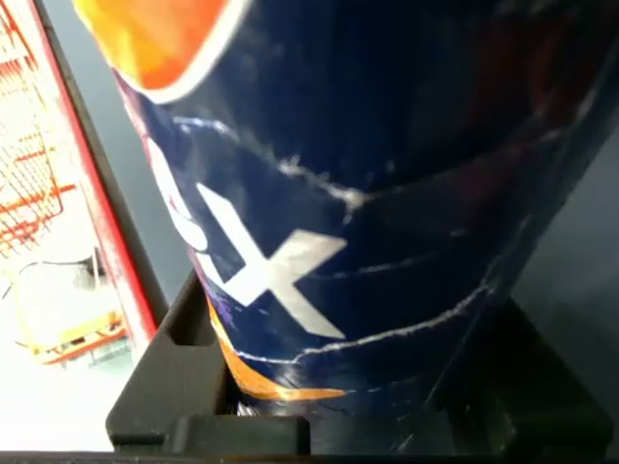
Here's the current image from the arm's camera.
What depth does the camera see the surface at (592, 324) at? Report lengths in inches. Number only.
8.0

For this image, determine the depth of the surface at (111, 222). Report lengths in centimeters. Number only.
26.1

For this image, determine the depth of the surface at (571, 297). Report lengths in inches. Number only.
8.4

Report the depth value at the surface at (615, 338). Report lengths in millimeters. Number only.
199

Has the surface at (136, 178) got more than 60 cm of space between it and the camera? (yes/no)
No

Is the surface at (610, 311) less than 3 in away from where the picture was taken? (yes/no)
No

